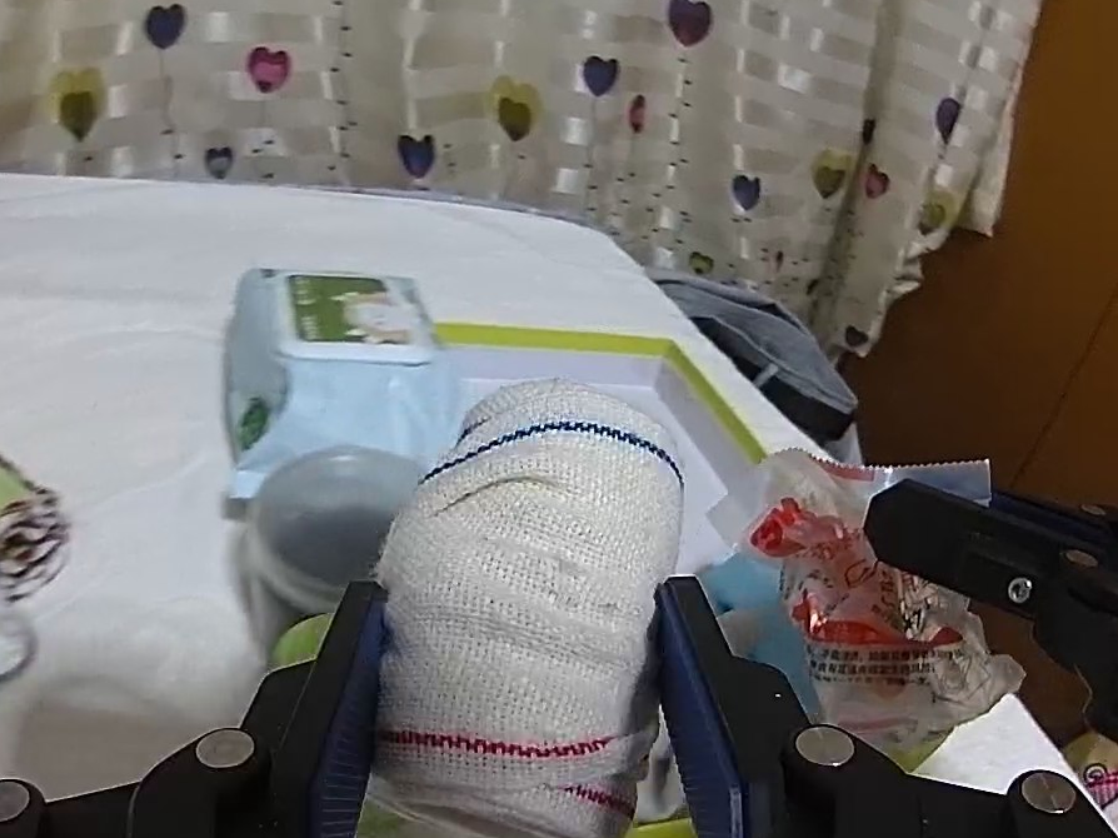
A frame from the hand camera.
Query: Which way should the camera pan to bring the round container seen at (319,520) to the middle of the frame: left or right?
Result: left
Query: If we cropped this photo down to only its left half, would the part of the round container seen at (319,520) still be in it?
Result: yes
